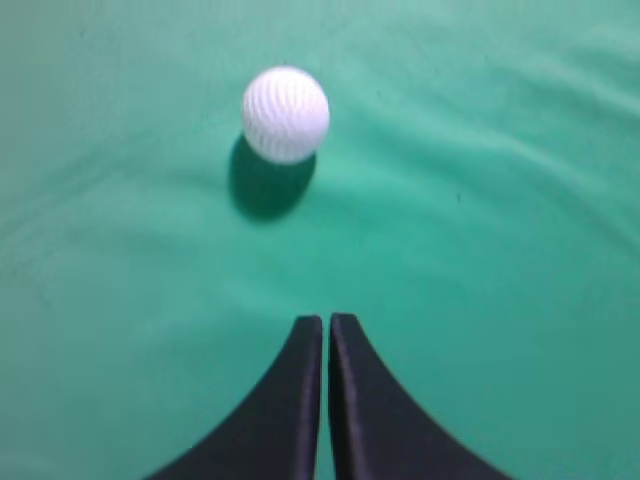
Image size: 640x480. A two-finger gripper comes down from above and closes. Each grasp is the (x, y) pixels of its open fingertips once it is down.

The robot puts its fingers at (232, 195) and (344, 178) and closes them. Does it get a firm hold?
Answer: No

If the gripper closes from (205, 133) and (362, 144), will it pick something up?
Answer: Yes

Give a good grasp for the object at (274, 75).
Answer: [[221, 129], [347, 131]]

